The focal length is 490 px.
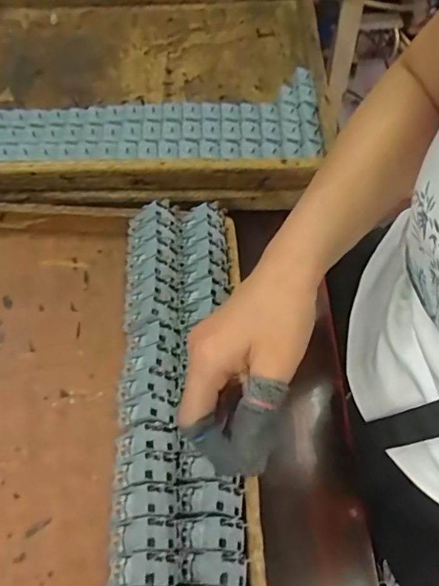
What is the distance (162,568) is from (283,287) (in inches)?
8.83

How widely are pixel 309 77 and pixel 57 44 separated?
37.0 centimetres

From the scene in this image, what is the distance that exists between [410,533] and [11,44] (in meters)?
0.796

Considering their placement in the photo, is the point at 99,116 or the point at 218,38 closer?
the point at 99,116

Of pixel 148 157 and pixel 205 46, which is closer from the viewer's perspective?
pixel 148 157

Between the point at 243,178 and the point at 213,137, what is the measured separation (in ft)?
0.208

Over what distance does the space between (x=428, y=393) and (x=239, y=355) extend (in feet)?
0.500

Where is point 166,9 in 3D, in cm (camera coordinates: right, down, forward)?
(-7.9, -42.0, 74.6)

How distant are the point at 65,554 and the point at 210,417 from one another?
19.9 centimetres

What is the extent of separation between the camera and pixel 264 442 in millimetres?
276

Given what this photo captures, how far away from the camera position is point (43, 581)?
1.226ft

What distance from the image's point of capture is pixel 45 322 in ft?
1.627

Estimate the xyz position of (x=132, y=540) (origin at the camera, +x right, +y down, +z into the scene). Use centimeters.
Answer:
(-6.8, 19.3, 36.8)

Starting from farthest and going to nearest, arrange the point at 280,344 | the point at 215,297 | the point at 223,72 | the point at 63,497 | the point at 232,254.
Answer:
the point at 223,72, the point at 232,254, the point at 215,297, the point at 63,497, the point at 280,344

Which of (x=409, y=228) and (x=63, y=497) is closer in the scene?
(x=409, y=228)

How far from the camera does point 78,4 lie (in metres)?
0.751

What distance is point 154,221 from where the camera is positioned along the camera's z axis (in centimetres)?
51.4

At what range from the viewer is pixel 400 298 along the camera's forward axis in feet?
1.277

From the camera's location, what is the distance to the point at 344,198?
0.333 metres

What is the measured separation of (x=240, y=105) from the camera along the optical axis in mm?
601

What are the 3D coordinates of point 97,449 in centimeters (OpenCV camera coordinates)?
(-11.1, 14.3, 43.3)

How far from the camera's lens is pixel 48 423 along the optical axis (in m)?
0.441

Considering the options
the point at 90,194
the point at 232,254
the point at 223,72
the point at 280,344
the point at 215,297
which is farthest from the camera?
the point at 223,72
